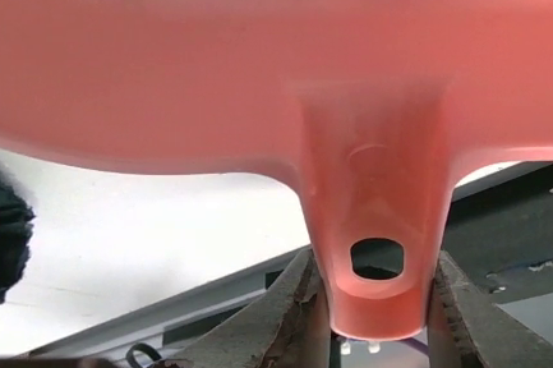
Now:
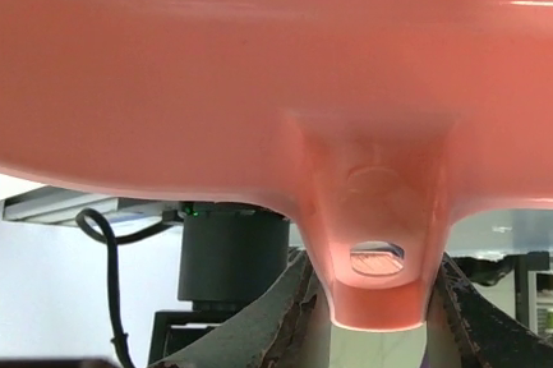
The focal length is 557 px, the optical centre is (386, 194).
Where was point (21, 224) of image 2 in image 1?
out of view
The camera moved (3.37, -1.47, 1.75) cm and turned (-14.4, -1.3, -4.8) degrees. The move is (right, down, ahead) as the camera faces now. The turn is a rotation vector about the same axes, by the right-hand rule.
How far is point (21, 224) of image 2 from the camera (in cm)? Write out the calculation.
Match in image 1: out of view, so can't triangulate
Estimated depth ≈ 51.2 cm
